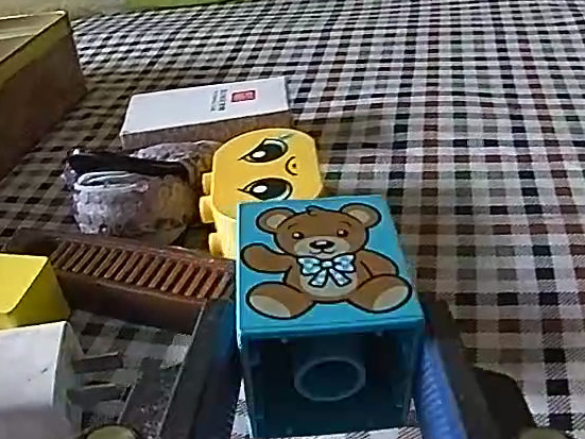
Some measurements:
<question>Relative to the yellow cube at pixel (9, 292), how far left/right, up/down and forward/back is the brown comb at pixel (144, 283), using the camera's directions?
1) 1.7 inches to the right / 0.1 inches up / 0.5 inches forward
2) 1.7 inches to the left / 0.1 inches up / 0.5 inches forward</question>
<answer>1</answer>
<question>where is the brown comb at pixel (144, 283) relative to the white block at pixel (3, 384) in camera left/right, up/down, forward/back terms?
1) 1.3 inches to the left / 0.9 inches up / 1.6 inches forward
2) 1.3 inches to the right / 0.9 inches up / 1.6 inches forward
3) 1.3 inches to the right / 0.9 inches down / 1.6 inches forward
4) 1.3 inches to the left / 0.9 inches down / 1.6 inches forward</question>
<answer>2</answer>
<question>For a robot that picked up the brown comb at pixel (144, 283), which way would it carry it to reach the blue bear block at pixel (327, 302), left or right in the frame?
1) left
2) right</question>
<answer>2</answer>
